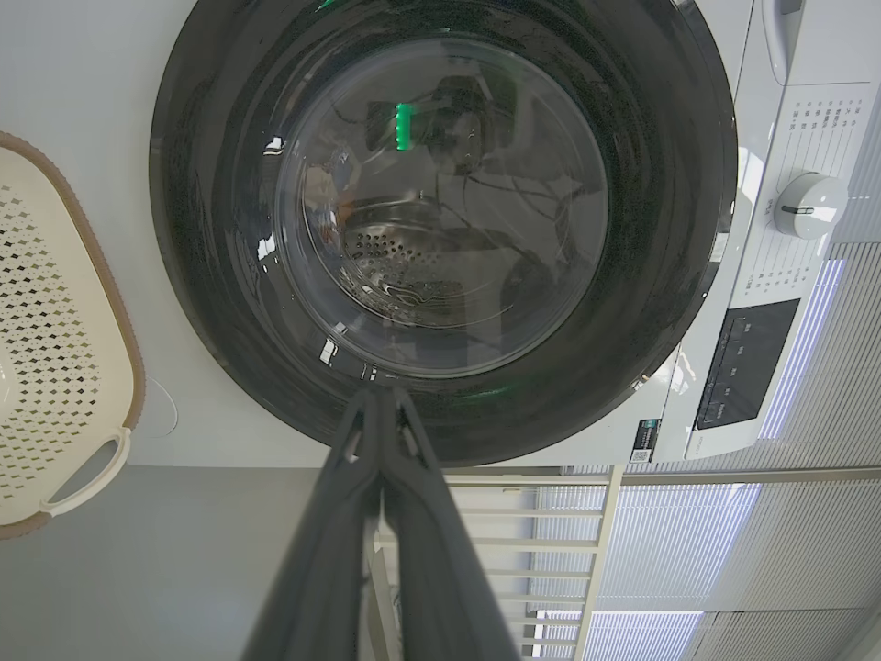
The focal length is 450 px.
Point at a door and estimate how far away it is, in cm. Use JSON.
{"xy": [220, 302], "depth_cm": 39.4}
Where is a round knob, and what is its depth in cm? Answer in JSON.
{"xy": [811, 203], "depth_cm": 33.8}
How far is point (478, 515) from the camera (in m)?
1.74
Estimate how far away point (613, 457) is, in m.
0.48
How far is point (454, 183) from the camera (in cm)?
38.7
